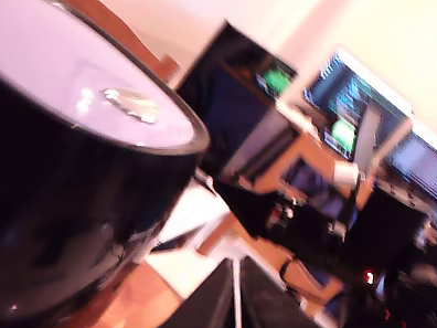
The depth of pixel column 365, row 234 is 53.0 centimeters.
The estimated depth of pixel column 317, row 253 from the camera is 54.3 centimeters.
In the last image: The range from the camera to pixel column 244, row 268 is 12.4 centimeters.
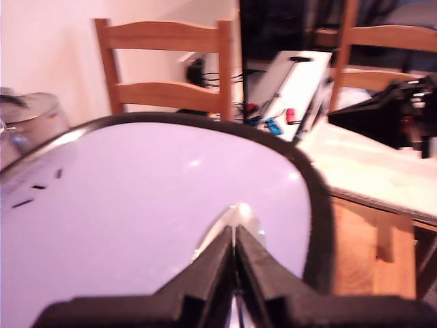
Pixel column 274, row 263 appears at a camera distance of 9.5 centimeters.
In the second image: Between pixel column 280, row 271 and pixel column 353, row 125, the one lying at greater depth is pixel column 353, row 125.
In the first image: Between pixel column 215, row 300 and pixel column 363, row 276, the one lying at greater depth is pixel column 363, row 276.
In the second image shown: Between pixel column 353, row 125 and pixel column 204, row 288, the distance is 38.1 centimeters.
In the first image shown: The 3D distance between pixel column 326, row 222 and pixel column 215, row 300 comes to 45.3 centimeters.
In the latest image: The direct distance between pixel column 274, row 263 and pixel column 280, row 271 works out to 0.5 centimeters.
